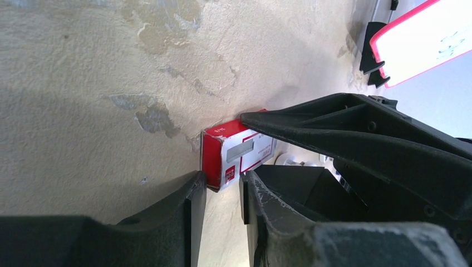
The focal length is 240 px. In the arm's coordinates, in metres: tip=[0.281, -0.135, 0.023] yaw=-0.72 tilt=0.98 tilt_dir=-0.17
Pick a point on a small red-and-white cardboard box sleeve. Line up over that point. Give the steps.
Small red-and-white cardboard box sleeve: at (238, 148)
Where the gripper would land: (225, 175)
Offset right in the image ~ 0.013 m
Offset up in the image ~ 0.014 m
Image right, in the arm's axes = (cos(yaw), sin(yaw)) = (cos(-0.72), sin(-0.72)) = (0.752, -0.659)
Image up, in the arm's axes = (-sin(yaw), cos(yaw)) = (0.659, 0.752)
Move = offset right * image right + offset up * image up = 0.013 * (0.752, -0.659) + 0.014 * (0.659, 0.752) = (0.019, 0.002) m
New position = tip + move = (0.281, -0.135) + (0.019, 0.002) = (0.300, -0.133) m
Distance to move = sqrt(0.019**2 + 0.002**2) = 0.019 m
Lined up to begin with (within 0.02 m)? 0.019 < 0.02, so yes
